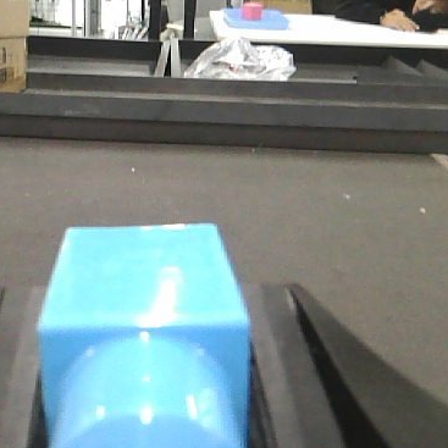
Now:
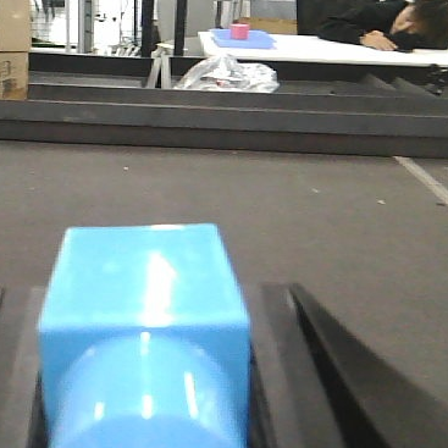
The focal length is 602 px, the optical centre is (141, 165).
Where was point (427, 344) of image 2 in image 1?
out of view
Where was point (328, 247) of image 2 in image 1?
[365, 265]
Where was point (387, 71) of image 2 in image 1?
[411, 54]
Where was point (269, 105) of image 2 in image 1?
[288, 95]
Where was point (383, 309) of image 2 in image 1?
[435, 346]
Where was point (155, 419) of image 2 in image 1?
moved
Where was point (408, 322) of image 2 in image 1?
out of view
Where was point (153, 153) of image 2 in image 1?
[162, 150]
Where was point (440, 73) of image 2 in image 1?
out of view
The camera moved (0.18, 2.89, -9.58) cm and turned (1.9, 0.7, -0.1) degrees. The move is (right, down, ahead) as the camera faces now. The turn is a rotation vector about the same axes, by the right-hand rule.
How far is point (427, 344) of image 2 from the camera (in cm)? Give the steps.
Match in image 1: out of view, so can't triangulate
Depth ≈ 58.0 cm
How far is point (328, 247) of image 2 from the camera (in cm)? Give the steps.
Match in image 1: (365, 265)
Lens distortion: small
Without the rotation = (365, 265) rotated by (-1.9, -0.7, 0.1) degrees = (358, 286)
Parallax in y = 286 − 247 = 39 px
Pixels from centre = 286 − 165 = 121 px
Depth = (focal length × move down − pixels from centre × move ahead) / parallax = (602 × 2.89 − 121 × (-9.58)) / 39 = (1739.78 − (-1159.18)) / 39 = 2898.96 / 39 = 74.3 cm
